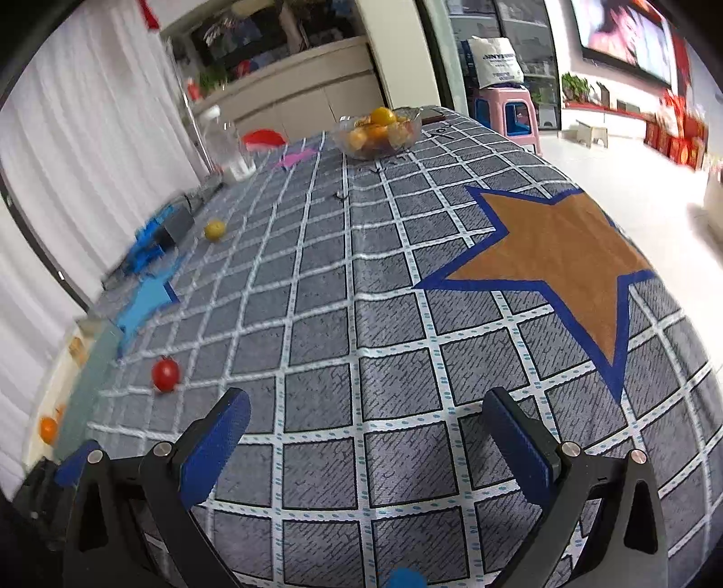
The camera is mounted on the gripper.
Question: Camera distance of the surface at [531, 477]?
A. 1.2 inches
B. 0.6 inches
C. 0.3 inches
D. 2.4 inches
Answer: D.

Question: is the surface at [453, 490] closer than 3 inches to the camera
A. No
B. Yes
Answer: A.

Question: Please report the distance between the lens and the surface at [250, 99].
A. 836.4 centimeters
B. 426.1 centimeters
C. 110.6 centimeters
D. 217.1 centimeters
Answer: C.

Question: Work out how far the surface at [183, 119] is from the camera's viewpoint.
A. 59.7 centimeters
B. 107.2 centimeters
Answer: B.

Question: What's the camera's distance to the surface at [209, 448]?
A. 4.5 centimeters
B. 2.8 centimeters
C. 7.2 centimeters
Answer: C.

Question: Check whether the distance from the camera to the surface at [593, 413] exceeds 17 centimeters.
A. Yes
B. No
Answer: B.

